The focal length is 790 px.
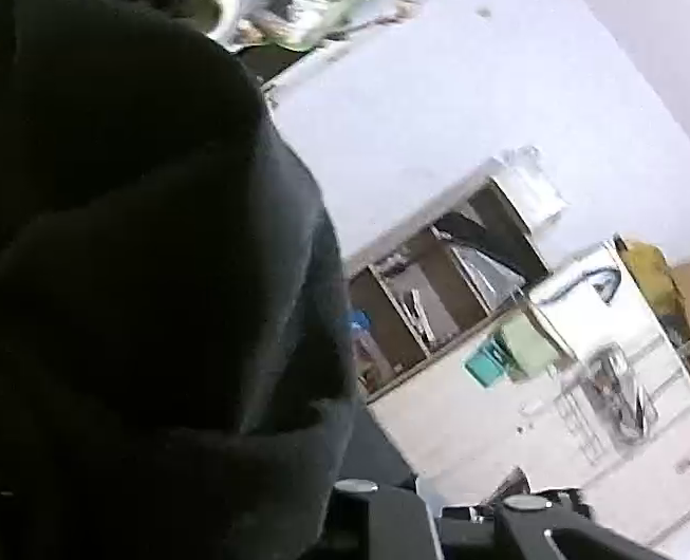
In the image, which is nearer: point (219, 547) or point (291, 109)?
point (219, 547)

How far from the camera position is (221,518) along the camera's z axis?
0.303 feet

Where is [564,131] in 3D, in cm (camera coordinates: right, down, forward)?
(98.2, -64.2, 336.1)

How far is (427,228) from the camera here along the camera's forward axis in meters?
3.35

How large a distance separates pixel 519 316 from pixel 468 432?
0.49m

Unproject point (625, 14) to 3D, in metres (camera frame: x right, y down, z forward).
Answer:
(1.302, -1.171, 3.282)

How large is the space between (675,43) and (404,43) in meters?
1.21

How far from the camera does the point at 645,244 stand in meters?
3.13

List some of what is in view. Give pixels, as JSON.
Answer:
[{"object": "black garment", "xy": [89, 293]}]

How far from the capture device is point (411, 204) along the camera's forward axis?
3.38m

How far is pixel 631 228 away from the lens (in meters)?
3.29

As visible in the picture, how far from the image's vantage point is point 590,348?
9.956ft

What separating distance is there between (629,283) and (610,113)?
80.8cm

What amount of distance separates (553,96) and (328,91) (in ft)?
3.29

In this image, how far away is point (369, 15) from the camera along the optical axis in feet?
7.12

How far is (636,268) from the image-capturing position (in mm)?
3074

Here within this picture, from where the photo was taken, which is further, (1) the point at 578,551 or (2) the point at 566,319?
(2) the point at 566,319
